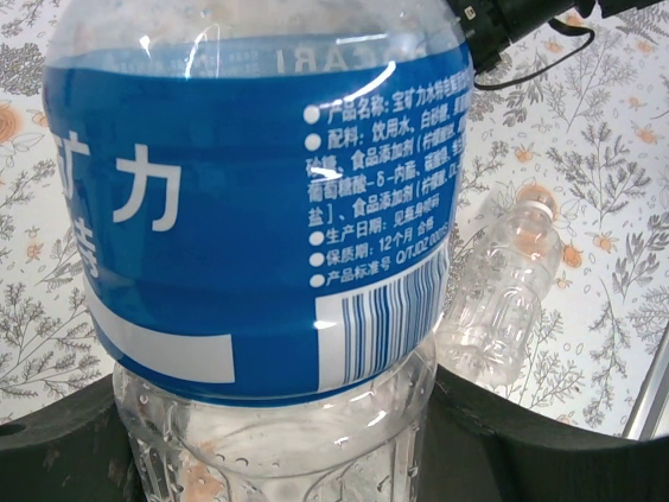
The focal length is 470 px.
Dragging a cursor across the photo from the right edge to the left edge, which would it pass first, the bottle at pixel [494, 313] or the blue label at pixel [261, 218]?
Answer: the bottle
If the gripper always grabs whichever remaining object is closest to the camera, would it grab the blue label at pixel [261, 218] earlier than the bottle at pixel [494, 313]?
Answer: yes
If I drag the bottle at pixel [494, 313] straight toward the blue label at pixel [261, 218], which way does it move in the image, right or left?
Answer: left
